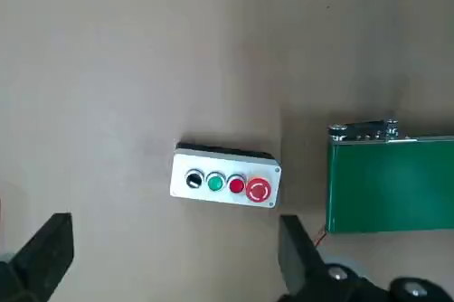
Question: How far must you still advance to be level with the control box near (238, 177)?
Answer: 37.8 centimetres

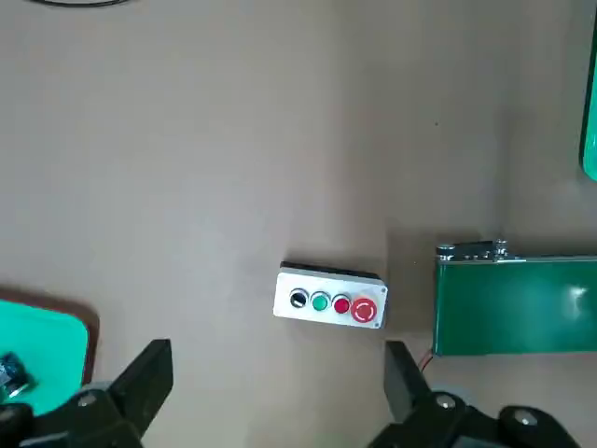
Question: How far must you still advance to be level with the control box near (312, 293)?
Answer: 38.9 centimetres

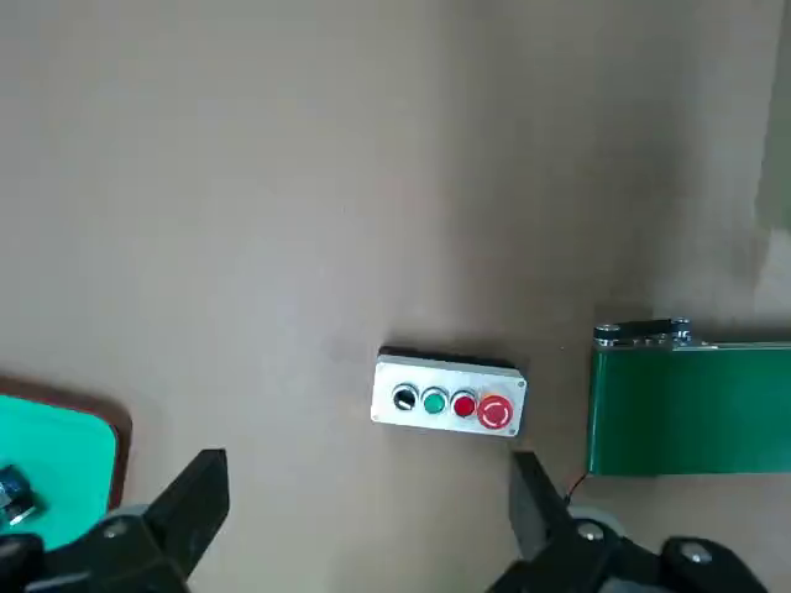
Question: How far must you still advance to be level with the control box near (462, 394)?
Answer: 36.6 centimetres

